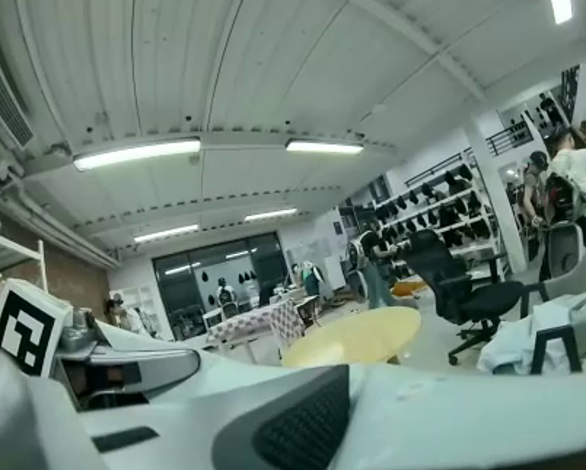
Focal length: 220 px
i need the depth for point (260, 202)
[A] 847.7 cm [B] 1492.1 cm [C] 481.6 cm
C
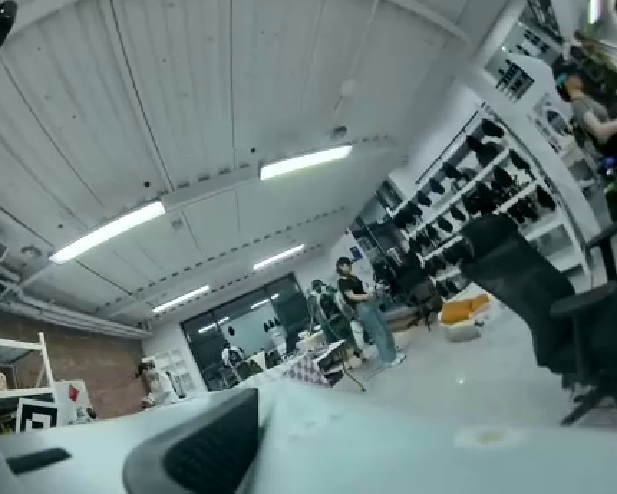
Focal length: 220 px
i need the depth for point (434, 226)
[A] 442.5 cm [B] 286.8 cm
B
